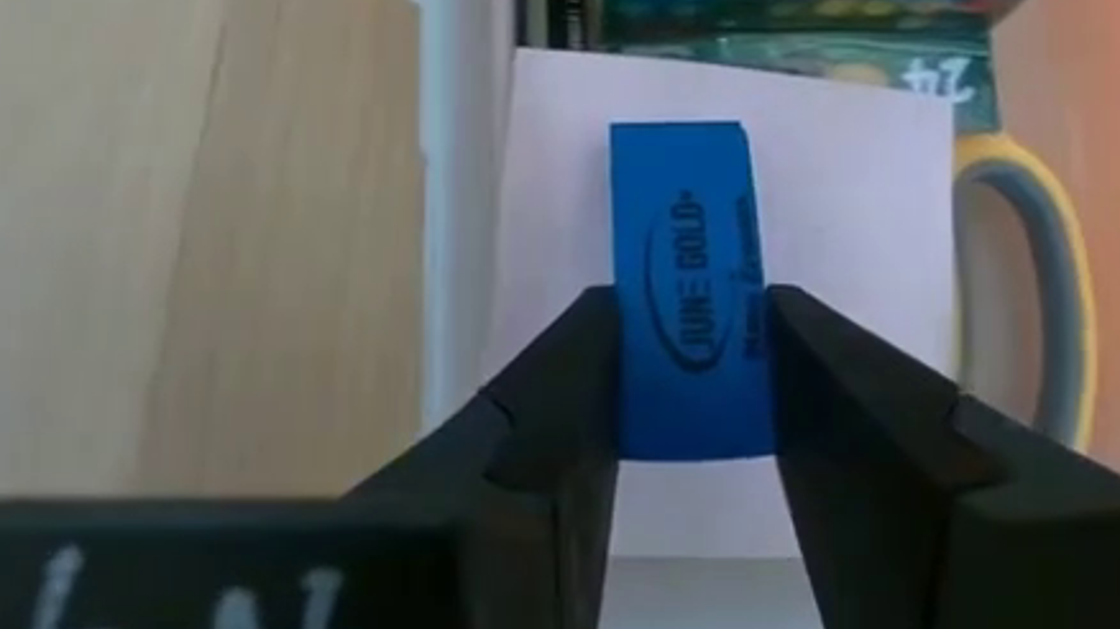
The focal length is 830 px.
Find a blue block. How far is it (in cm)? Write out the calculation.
Pixel: (691, 323)
Edge pixels: (616, 294), (766, 288)
Size in pixels = sqrt((766 - 616)^2 + (294 - 288)^2) = 150 px
True size: about 1.9 cm
Depth = focal length * true size / size in pixels = 830 * 1.9 / 150 = 10.5 cm
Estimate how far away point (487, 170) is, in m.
0.138
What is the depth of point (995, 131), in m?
0.150
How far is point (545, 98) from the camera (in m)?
0.129
